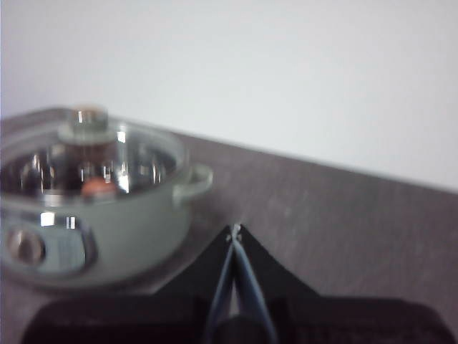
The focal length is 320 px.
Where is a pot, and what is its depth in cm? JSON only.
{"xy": [67, 240], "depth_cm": 31.8}
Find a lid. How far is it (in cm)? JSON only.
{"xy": [93, 152], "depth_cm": 41.8}
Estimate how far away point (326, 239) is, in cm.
51.6
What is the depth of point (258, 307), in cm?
8.2
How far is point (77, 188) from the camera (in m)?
0.487
